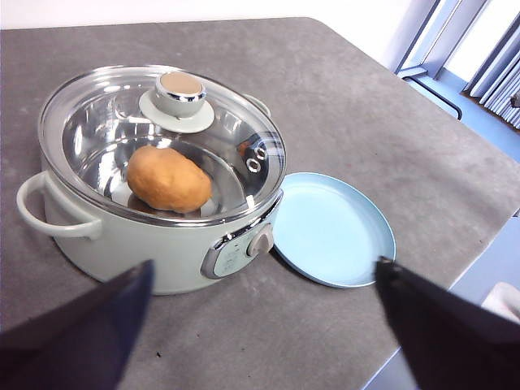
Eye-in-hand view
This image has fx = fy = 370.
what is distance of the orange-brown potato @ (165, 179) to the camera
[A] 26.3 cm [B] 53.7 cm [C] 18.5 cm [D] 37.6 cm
D
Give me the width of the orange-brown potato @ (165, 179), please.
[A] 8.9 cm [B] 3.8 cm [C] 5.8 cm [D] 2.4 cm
A
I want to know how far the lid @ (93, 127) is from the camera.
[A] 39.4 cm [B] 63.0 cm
A
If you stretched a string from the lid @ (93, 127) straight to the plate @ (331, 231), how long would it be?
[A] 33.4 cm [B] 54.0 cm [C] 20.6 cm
A
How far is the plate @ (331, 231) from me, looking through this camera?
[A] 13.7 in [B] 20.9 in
B
